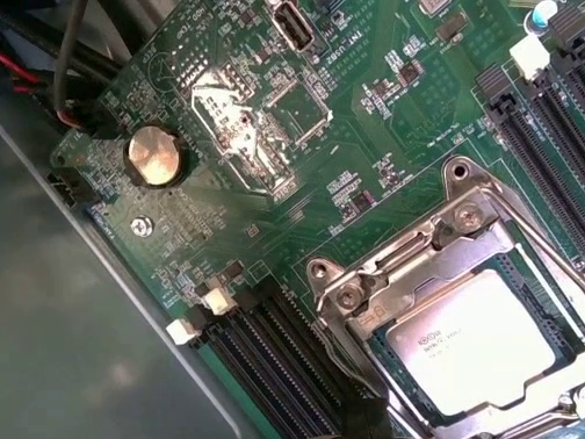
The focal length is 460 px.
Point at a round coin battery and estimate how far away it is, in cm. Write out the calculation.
Pixel: (152, 153)
Opposite edges: (129, 143), (184, 170)
Span in the image = √((184 − 129)² + (170 − 143)²) = 61 px
True span ≈ 2.2 cm
Distance = focal length × true span / span in the image = 460 × 2.2 / 61 = 16.6 cm
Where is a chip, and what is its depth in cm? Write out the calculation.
Pixel: (482, 342)
Opposite edges: (420, 386), (527, 312)
Span in the image = √((527 − 420)² + (386 − 312)²) = 130 px
True span ≈ 4.2 cm
Distance = focal length × true span / span in the image = 460 × 4.2 / 130 = 14.9 cm
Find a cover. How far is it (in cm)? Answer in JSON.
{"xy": [452, 261], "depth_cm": 14.0}
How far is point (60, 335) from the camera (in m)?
0.141
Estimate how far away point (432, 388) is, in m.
0.153
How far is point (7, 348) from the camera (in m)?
0.125
